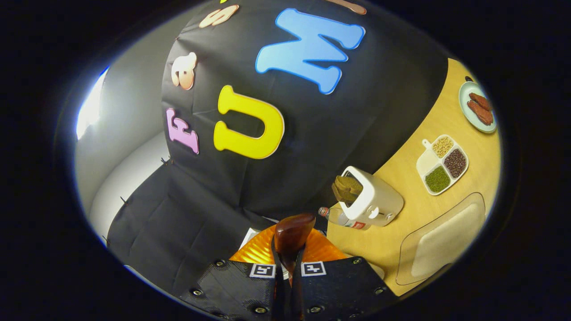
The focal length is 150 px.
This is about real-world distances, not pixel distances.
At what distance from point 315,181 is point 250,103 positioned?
46.7 centimetres

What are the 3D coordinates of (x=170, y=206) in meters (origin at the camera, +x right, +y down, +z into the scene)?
(-0.896, 0.381, 0.788)

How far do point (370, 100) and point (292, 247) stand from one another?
1.556 feet

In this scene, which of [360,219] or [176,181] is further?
[176,181]

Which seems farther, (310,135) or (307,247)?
(310,135)

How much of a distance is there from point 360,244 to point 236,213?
68.6cm

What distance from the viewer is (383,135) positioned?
0.415m

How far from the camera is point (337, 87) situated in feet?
1.192

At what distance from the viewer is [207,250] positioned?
2.530ft

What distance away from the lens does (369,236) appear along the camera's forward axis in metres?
0.393

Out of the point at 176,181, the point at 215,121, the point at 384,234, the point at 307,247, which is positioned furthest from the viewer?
the point at 176,181

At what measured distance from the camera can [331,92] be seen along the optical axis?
1.253 feet

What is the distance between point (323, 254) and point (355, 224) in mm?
429

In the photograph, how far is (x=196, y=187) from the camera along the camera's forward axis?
2.420ft

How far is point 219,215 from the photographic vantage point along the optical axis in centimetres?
77.6

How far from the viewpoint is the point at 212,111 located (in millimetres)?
539

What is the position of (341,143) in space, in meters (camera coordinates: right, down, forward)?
(0.197, -0.080, 0.489)

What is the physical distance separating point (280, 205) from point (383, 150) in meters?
0.581

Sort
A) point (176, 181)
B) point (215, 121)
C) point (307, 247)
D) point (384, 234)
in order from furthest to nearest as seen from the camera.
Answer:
point (176, 181), point (215, 121), point (384, 234), point (307, 247)

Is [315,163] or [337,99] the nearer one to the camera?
[337,99]

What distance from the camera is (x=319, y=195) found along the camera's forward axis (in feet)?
2.257

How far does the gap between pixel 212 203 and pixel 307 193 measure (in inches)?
22.51

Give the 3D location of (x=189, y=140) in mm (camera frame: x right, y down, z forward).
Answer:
(-526, -142, 639)
